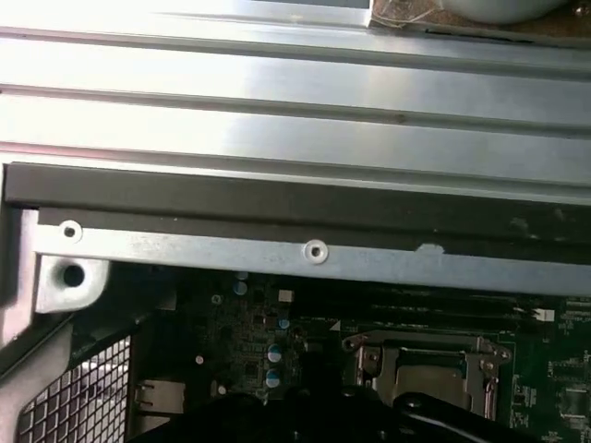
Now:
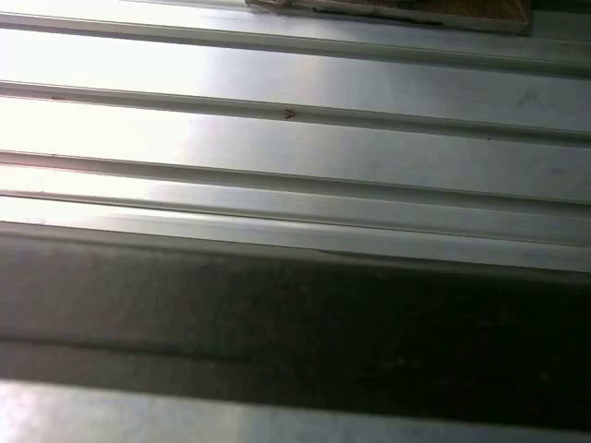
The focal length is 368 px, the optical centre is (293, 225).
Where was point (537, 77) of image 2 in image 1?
out of view
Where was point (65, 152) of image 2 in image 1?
[222, 151]
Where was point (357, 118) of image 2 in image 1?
[460, 122]
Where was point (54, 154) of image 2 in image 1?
[213, 153]
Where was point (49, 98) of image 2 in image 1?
[206, 106]
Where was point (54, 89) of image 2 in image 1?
[210, 99]
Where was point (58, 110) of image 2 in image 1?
[215, 116]
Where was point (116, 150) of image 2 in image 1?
[265, 150]
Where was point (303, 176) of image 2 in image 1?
[418, 170]
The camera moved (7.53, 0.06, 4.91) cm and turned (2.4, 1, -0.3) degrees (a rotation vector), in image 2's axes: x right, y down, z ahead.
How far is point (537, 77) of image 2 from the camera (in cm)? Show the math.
Same point in image 1: out of view, so can't triangulate
Depth ≈ 20.8 cm
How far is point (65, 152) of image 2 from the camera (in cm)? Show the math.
Same point in image 1: (222, 151)
Lens distortion: small
Corrected for the turn = (222, 151) rotated by (-2.4, -1, 0.3) degrees = (216, 166)
Disparity in x = 216 - 65 = 151 px
Pixels from centre = 216 - 293 = -77 px
Depth = (focal length · move right - pixels from centre · move ahead) / disparity = (368 · 7.53 - (-77) · 4.91) / 151 = (2771.04 - (-378.07)) / 151 = 3149.11 / 151 = 20.9 cm
